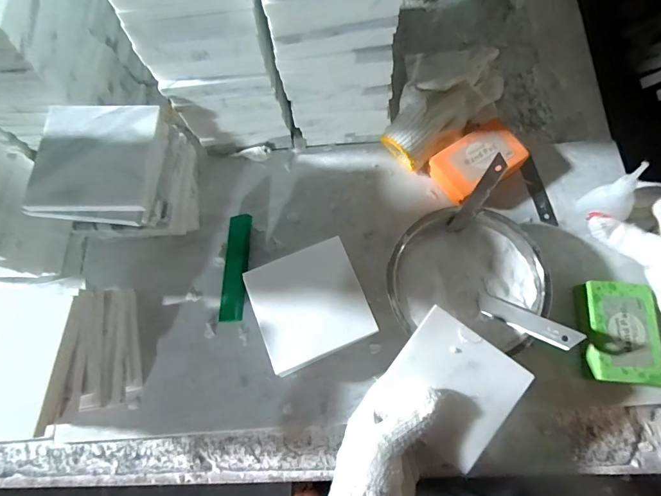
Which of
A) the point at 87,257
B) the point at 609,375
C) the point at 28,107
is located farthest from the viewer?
the point at 87,257

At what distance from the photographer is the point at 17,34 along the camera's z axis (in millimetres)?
344

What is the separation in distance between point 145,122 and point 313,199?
0.176 metres

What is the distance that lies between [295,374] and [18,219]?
0.292m

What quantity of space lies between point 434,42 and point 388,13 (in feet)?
0.810

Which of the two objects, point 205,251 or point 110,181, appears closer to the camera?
point 110,181

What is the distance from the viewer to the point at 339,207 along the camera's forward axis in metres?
0.441

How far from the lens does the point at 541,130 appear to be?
1.503 ft

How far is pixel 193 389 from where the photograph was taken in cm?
40.0

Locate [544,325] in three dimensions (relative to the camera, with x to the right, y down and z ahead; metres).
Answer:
(0.193, 0.070, 0.340)

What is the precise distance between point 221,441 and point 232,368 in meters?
0.069

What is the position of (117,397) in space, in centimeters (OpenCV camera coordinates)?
(-18.7, 13.2, 36.6)

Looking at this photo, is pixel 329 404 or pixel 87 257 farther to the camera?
pixel 87 257

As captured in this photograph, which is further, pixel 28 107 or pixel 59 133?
pixel 28 107

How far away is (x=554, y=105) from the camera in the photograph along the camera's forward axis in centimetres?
47.2

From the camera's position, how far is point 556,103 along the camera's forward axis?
0.474m

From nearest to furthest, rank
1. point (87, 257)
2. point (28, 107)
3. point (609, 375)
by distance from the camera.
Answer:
point (609, 375), point (28, 107), point (87, 257)

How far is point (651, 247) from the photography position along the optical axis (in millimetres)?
313

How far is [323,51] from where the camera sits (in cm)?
33.0

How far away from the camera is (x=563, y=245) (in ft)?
1.328

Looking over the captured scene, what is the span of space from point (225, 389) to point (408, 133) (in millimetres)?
324

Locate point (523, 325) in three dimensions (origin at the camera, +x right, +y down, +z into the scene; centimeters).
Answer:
(17.9, 7.2, 35.1)

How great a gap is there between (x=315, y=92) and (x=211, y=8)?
11.5 centimetres
